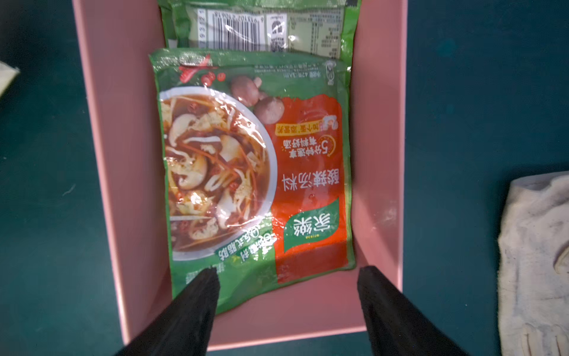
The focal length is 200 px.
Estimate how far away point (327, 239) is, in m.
0.163
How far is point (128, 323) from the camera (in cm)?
10.5
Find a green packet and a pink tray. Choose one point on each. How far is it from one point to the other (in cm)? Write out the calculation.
Green packet: at (253, 110), depth ≈ 14.2 cm
Pink tray: at (119, 27), depth ≈ 11.2 cm
Gap in the image plane ≈ 7.9 cm
Depth gap = 14.2 − 11.2 = 3.0 cm
Distance = √(gap in the image plane² + depth gap²) = √(7.9² + 3.0²) = 8.5 cm
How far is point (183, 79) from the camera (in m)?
0.134
